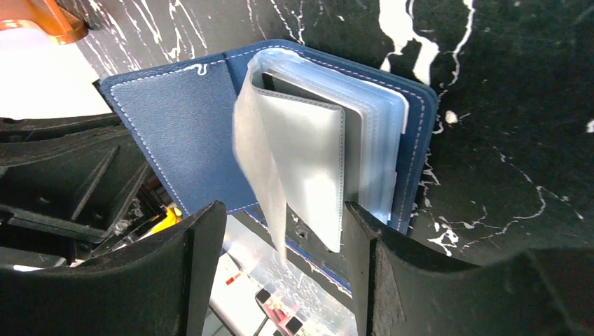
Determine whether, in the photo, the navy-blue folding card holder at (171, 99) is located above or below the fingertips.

Above

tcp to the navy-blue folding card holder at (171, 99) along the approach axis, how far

36 mm

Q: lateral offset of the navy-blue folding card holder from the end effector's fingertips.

Left: 51 mm

